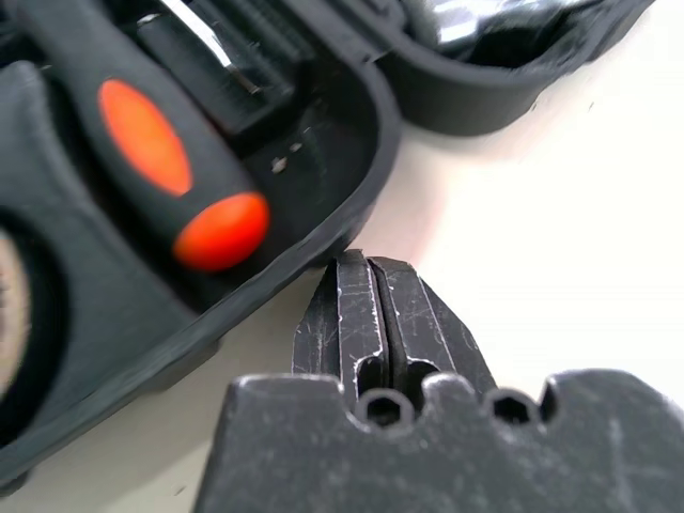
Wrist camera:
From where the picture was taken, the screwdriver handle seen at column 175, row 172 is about 3.6 in away.
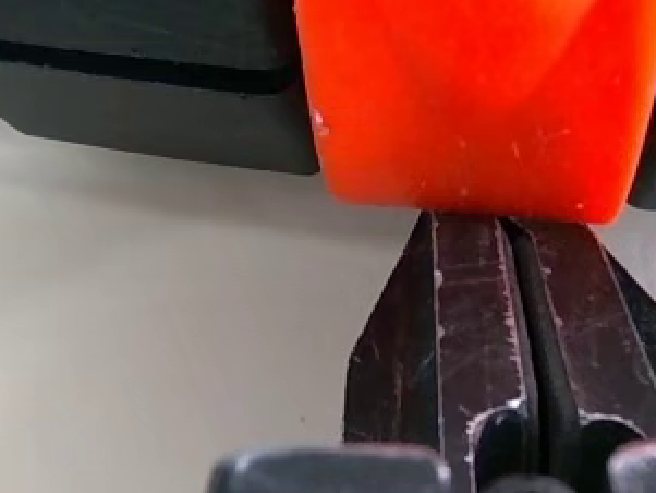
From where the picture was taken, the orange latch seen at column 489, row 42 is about 2.4 in away.
